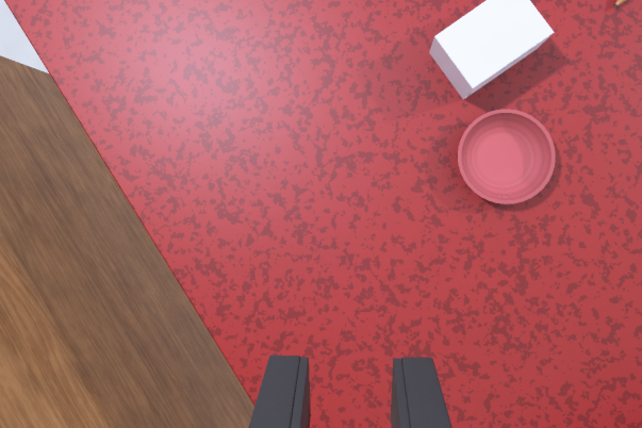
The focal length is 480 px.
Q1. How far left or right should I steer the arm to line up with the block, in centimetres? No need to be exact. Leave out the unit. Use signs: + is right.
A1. +11

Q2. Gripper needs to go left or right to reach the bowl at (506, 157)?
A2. right

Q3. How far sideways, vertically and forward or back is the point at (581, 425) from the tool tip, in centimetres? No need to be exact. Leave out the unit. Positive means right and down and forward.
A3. +19, +25, +21

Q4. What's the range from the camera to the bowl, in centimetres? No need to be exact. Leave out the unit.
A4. 40

